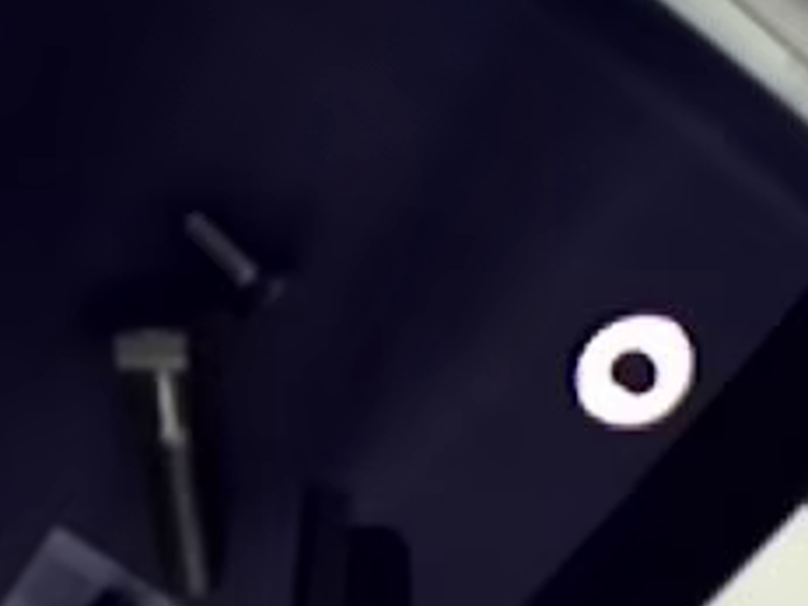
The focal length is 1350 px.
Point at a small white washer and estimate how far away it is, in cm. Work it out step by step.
Position in the image: (645, 334)
Endpoints: (575, 371), (694, 371)
Size in the image = 694 - 575 = 119 px
True size ≈ 1.7 cm
Distance = focal length × true size / size in the image = 1350 × 1.7 / 119 = 19.3 cm
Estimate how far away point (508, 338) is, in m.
0.190
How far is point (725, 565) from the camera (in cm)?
17.5
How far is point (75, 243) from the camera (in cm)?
18.7
